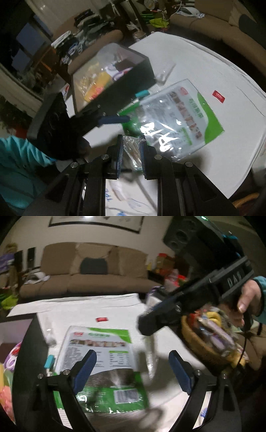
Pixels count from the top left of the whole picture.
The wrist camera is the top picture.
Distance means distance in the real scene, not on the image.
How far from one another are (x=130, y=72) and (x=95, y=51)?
2.616 ft

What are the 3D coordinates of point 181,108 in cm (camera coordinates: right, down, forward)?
(14.1, -0.6, 25.6)

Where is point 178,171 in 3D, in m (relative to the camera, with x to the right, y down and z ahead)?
(0.038, 0.048, 0.065)

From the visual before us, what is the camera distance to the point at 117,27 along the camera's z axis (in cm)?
80.4

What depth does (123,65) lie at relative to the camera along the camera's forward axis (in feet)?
1.396

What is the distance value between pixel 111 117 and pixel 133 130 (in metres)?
0.130

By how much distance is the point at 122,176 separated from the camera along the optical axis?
0.243 meters

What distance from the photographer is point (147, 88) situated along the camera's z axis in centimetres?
34.2

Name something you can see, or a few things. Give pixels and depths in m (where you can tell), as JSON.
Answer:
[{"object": "teal clip", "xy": [142, 93], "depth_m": 0.308}, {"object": "clear sachet", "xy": [163, 73]}, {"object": "small clear plastic packet", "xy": [133, 152]}, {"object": "small red sachet", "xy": [218, 96]}, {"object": "big green seaweed packet", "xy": [179, 119], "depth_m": 0.247}, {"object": "white table", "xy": [207, 66], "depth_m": 0.279}]

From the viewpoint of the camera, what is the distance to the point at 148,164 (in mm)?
72

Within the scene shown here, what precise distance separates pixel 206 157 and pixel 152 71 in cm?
29.2

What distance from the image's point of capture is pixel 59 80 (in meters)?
2.225

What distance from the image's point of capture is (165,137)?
24.5 cm

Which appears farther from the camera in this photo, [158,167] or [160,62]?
[160,62]

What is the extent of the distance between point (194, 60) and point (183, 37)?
0.754 metres

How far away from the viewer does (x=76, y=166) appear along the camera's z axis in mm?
64

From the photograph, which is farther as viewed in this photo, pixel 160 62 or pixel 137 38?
pixel 137 38
